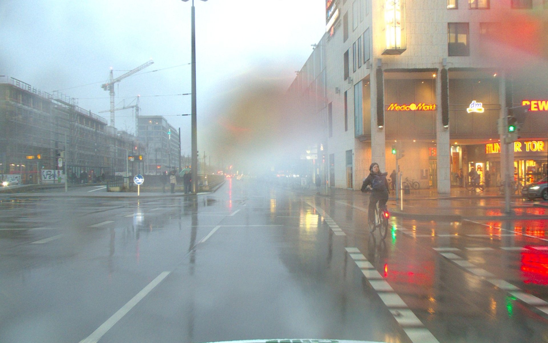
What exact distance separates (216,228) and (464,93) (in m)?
33.4

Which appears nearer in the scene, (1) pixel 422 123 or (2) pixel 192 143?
(2) pixel 192 143

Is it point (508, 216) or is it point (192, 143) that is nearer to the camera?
point (508, 216)

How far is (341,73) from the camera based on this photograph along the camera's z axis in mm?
46274

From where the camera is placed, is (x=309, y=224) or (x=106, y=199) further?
(x=309, y=224)

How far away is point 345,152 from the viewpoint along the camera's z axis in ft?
148

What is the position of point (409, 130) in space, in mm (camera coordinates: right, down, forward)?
(11211, -3113, 39368)

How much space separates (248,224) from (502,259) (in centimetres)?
694

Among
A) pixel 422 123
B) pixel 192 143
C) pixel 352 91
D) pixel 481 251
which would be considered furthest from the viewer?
pixel 352 91

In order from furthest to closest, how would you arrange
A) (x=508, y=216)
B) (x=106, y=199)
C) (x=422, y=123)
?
(x=422, y=123)
(x=106, y=199)
(x=508, y=216)

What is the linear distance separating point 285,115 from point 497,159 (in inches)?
821

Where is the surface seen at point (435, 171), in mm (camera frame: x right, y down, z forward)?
(14970, 261, 43795)

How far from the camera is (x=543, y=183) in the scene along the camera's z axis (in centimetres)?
2504

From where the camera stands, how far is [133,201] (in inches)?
1152

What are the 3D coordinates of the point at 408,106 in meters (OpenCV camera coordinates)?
(10.13, -4.64, 36.08)

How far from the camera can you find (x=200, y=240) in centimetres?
1016

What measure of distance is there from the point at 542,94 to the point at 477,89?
5.61 meters

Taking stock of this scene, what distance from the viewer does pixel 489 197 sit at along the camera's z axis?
29.0m

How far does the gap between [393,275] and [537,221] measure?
6.19m

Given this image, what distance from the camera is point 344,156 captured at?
4666 cm

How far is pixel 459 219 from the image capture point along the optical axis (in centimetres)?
1478

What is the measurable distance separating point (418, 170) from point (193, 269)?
37749 millimetres

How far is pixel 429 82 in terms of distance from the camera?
3942 cm
